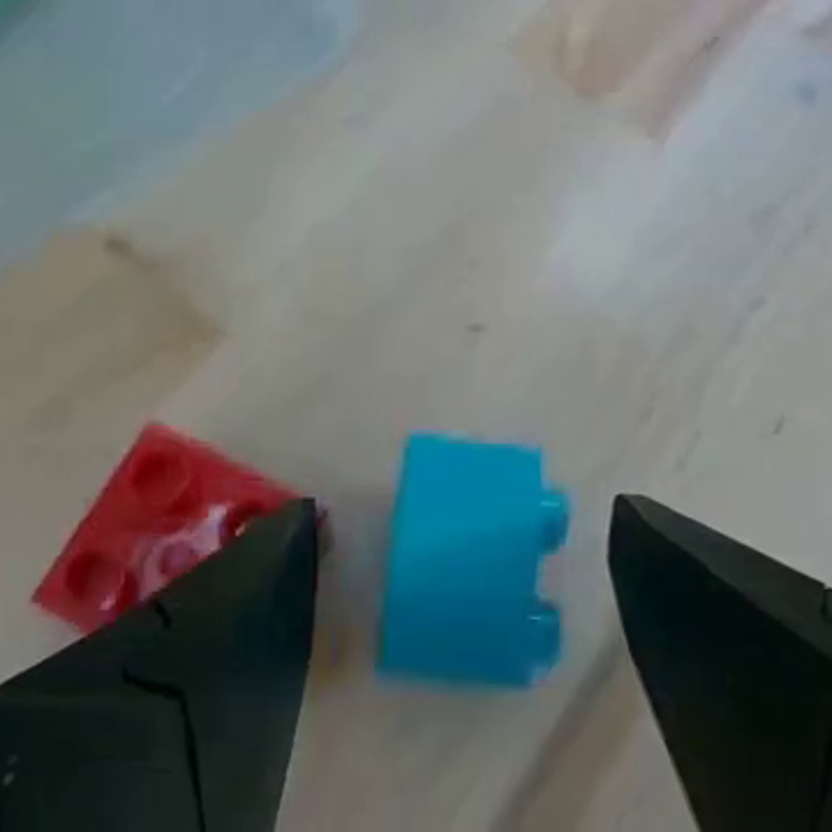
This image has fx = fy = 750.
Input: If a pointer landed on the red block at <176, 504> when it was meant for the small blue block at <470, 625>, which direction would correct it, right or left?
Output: Right
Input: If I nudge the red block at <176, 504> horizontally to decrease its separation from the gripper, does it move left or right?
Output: Right
